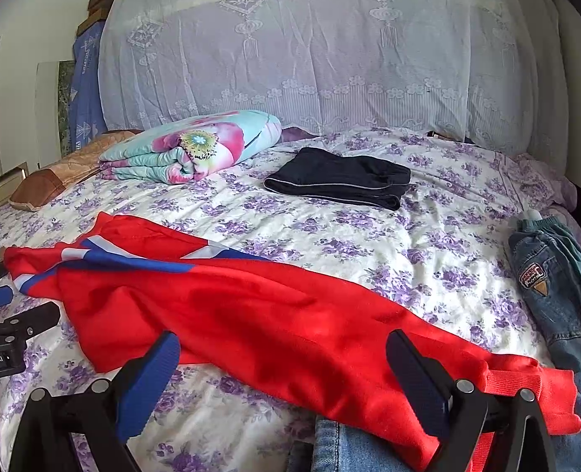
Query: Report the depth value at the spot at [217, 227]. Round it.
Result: 37 cm
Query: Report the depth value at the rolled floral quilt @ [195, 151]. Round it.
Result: 49 cm
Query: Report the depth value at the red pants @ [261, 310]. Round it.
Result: 20 cm
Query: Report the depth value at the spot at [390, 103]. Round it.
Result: 64 cm
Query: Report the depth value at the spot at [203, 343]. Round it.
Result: 17 cm
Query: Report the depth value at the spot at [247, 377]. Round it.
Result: 15 cm
